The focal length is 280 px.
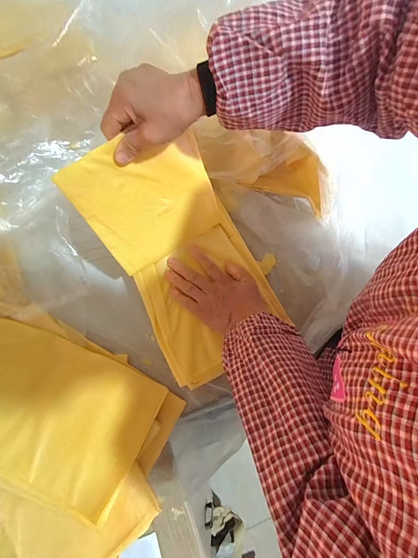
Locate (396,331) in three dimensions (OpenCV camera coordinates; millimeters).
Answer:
(121, 34, 181)

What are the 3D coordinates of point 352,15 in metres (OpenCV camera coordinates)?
(0.120, -0.220, 0.234)

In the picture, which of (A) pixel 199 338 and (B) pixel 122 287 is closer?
(A) pixel 199 338

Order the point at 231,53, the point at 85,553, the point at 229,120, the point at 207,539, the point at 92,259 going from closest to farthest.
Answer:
the point at 231,53 → the point at 229,120 → the point at 85,553 → the point at 92,259 → the point at 207,539

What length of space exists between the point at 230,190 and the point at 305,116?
0.223m

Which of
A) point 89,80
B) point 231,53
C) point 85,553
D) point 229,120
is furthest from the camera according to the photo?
point 89,80

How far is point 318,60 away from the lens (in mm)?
242

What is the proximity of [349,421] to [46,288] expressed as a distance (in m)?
0.448

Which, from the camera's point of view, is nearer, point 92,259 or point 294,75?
point 294,75

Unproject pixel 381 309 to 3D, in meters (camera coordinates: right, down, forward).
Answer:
(0.152, 0.027, 0.247)

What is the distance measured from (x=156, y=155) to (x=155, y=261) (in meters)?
0.157

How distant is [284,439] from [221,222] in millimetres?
344

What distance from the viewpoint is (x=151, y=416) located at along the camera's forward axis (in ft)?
1.336

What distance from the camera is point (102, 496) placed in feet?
1.169

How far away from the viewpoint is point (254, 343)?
308 millimetres

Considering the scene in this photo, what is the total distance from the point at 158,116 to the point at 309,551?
377 millimetres

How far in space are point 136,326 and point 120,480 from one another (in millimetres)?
212

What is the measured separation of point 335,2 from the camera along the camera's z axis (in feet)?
0.799

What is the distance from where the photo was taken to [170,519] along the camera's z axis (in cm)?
42.5

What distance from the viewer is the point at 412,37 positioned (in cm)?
20.9

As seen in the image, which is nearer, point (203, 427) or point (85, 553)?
point (85, 553)

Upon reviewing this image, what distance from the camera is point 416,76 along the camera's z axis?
0.714ft

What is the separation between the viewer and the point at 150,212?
40.0 centimetres
